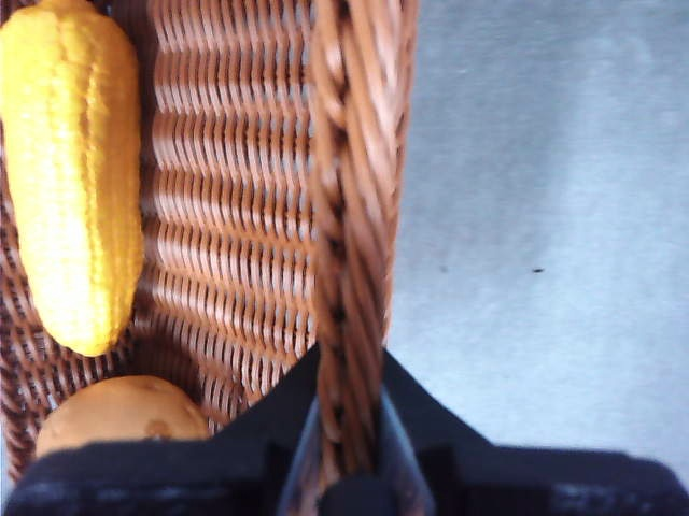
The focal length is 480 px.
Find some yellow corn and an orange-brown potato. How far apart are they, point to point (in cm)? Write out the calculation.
Yellow corn: pixel (75, 173), depth ≈ 18.2 cm
Orange-brown potato: pixel (120, 413), depth ≈ 19.1 cm
Gap in the image plane ≈ 9.4 cm
Depth gap = 19.1 − 18.2 = 0.9 cm
Total distance = √(gap in the image plane² + depth gap²) = √(9.4² + 0.9²) = 9.4 cm
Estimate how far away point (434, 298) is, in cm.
30.3
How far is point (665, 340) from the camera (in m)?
0.28
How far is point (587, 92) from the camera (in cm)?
26.4
